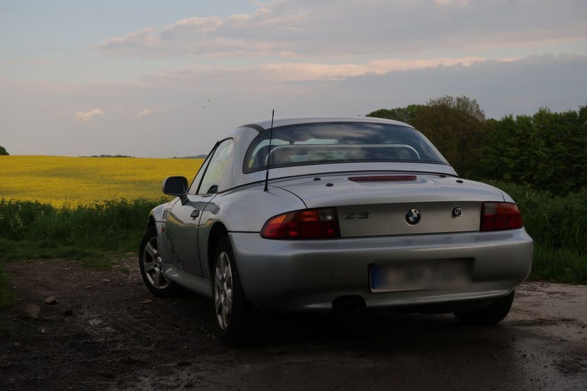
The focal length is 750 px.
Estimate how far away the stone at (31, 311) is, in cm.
600.4
